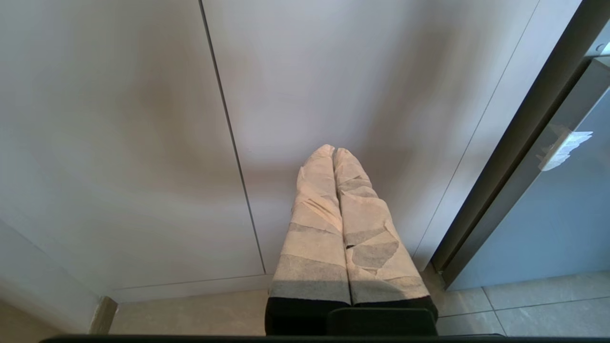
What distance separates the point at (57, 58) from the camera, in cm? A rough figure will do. Its depth is about 40 centimeters.
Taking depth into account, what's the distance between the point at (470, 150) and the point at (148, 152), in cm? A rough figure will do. That's roughly 62 centimeters.
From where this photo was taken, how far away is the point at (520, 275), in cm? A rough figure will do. The depth is 101 centimeters.
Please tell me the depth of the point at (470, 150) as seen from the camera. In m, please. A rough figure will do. About 0.64 meters from the camera.
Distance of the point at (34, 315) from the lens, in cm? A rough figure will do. It's about 74 centimeters away.
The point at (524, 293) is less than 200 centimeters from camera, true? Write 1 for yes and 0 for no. 1
